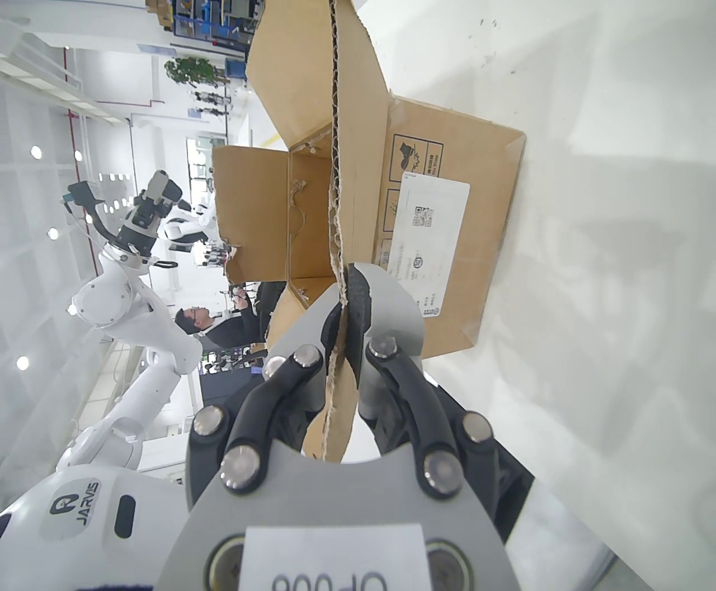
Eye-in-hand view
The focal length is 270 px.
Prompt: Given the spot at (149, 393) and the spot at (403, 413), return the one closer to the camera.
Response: spot at (403, 413)

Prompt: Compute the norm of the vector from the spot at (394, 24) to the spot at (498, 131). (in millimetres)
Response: 329

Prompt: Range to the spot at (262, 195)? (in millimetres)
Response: 450

